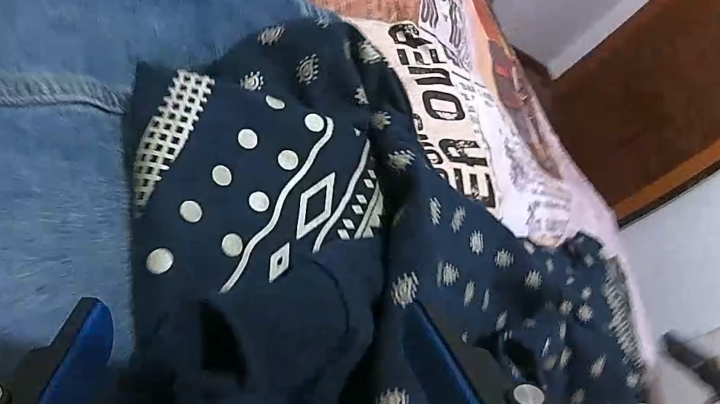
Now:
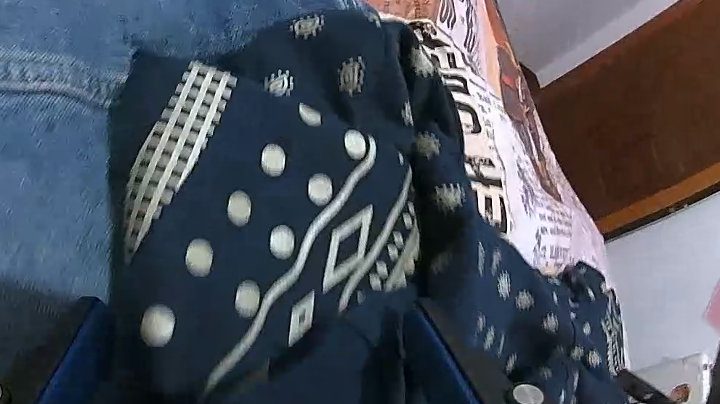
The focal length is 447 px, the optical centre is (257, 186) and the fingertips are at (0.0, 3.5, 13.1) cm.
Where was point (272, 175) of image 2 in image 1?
[247, 151]
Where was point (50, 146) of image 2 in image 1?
[77, 142]
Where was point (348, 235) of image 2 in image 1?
[315, 195]
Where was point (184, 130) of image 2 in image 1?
[175, 120]
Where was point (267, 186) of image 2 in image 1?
[244, 160]
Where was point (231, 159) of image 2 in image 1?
[213, 139]
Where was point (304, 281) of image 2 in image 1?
[279, 231]
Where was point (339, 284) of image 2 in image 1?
[311, 235]
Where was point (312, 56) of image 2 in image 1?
[279, 59]
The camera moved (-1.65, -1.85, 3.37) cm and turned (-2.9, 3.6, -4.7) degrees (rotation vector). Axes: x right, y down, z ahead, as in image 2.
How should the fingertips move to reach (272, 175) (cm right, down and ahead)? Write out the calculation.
In image 1: (247, 151)
Lens distortion: small
With the camera's turn undone = (247, 151) rotated by (2.9, -3.6, 4.7) degrees = (223, 126)
Shift in x = 223 - 272 = -49 px
Pixels from centre = 223 - 257 = -34 px
Depth = (focal length × move right - pixels from centre × move ahead) / shift = (447 × (-1.65) - (-34) × 3.37) / (-49) = (-737.55 - (-114.58)) / (-49) = -622.97 / (-49) = 12.7 cm
Right of the camera = (x - centre x) × depth / focal length = (272 - 257) × 12.7 / 447 = 0.4 cm
Down from the camera = (y - centre y) × depth / focal length = (175 - 186) × 12.7 / 447 = -0.3 cm
Offset = (right, down, depth) - fingertips = (0.4, -0.3, 12.7) - (0.0, 3.5, 13.1) = (0.4, -3.8, -0.4) cm
Between the fingers? no
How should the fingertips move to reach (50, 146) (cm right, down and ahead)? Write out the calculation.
In image 1: (77, 142)
Lens distortion: too large to triangulate
Depth ≈ 11.1 cm
Right of the camera ≈ -5.6 cm
Down from the camera ≈ -1.1 cm
Offset = (right, down, depth) - fingertips = (-5.6, -1.1, 11.1) - (0.0, 3.5, 13.1) = (-5.6, -4.6, -2.0) cm
Between the fingers? no
